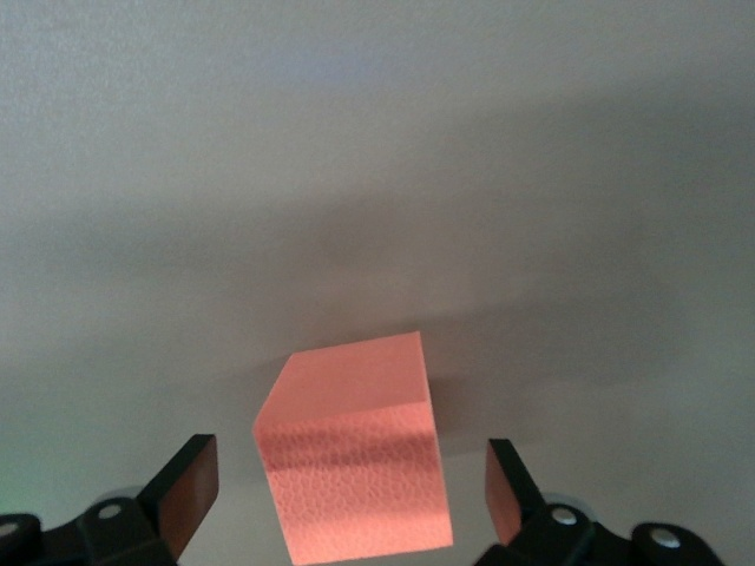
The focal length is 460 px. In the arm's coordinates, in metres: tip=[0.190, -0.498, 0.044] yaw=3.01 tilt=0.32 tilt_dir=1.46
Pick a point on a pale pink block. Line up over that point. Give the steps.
Pale pink block: at (345, 427)
Where the gripper would land: (352, 460)
Error right in the picture ≈ -0.001 m
Error up in the picture ≈ 0.025 m
Picture right, in the arm's axes = (cos(yaw), sin(yaw)) = (cos(3.01), sin(3.01)) = (-0.991, 0.131)
Picture up, in the arm's axes = (-sin(yaw), cos(yaw)) = (-0.131, -0.991)
Move = error right × picture right + error up × picture up = -0.001 × (-0.991, 0.131) + 0.025 × (-0.131, -0.991) = (-0.002, -0.025) m
Goal = tip + move = (0.190, -0.498) + (-0.002, -0.025) = (0.188, -0.523) m
Length of the move = √((-0.002)² + (-0.025)²) = 0.025 m
Lined up already (within 0.02 m)? 0.025 ≥ 0.02, so no
